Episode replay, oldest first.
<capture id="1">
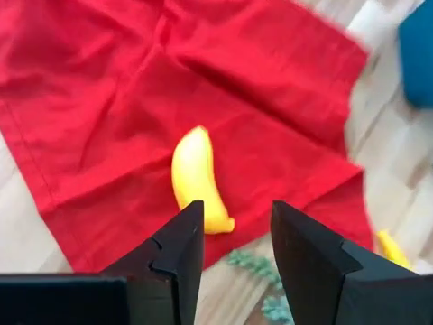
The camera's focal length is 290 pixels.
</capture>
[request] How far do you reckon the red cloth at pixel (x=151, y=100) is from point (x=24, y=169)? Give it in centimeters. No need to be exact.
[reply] About 12 centimeters
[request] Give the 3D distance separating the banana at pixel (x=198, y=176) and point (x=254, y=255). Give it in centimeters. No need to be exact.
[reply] About 10 centimeters
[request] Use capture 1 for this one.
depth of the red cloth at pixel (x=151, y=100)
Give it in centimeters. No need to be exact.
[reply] About 27 centimeters
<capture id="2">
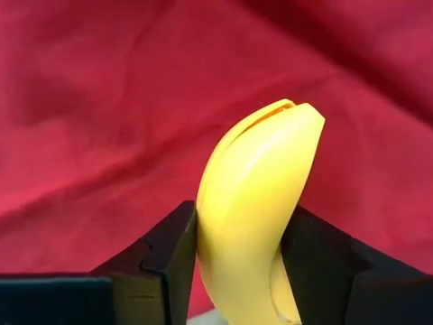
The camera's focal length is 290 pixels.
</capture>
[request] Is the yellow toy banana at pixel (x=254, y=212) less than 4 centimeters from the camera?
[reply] Nope
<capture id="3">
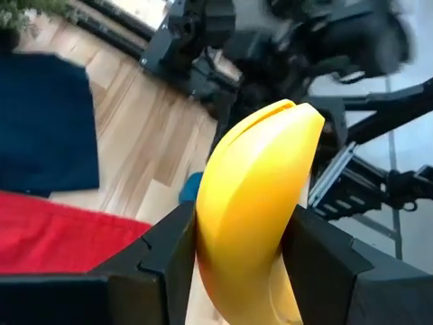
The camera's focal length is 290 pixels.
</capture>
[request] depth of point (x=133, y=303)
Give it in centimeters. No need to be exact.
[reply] About 4 centimeters
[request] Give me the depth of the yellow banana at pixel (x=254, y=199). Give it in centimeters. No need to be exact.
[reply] About 8 centimeters
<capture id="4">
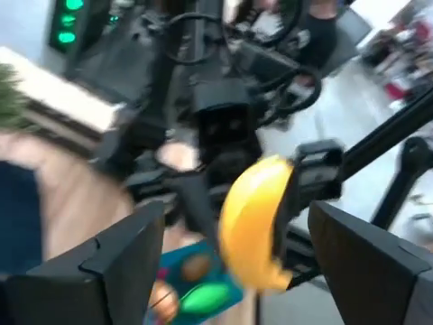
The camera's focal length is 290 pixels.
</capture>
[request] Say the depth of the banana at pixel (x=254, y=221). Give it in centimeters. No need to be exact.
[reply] About 13 centimeters
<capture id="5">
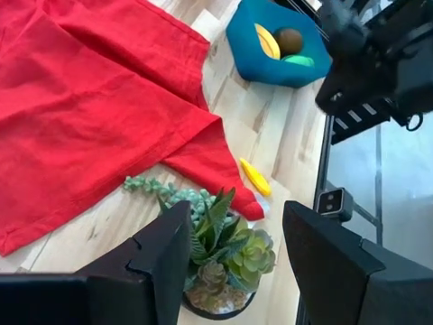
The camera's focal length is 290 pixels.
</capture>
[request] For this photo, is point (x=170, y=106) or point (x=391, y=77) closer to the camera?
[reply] Point (x=391, y=77)
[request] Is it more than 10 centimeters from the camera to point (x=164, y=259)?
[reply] Nope
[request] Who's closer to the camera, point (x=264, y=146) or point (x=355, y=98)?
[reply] Point (x=355, y=98)
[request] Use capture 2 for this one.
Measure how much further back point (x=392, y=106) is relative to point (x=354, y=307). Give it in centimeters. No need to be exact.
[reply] About 6 centimeters
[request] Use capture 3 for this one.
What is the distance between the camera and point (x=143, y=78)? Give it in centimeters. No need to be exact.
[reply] About 54 centimeters
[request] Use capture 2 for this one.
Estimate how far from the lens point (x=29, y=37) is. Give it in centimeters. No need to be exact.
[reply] About 11 centimeters
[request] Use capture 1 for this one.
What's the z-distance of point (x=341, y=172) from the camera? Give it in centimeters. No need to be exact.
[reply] About 30 centimeters
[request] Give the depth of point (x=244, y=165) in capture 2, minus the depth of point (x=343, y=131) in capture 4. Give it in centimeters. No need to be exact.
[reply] -375 centimeters
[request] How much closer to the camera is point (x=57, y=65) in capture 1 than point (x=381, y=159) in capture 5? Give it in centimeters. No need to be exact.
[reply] 240 centimeters
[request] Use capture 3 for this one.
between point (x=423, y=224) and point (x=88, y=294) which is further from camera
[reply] Point (x=423, y=224)
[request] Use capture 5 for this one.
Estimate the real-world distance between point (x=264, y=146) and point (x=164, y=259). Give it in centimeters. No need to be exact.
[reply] About 41 centimeters
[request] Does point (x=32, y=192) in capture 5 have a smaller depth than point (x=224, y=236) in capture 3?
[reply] Nope
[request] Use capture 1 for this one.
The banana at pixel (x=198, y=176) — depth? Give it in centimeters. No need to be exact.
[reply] About 25 centimeters
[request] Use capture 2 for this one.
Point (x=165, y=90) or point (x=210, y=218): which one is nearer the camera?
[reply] Point (x=210, y=218)
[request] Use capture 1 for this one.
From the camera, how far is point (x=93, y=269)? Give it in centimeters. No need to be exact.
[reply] About 25 centimeters
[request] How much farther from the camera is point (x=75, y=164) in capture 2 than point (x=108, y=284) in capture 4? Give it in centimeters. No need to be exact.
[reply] 7 centimeters
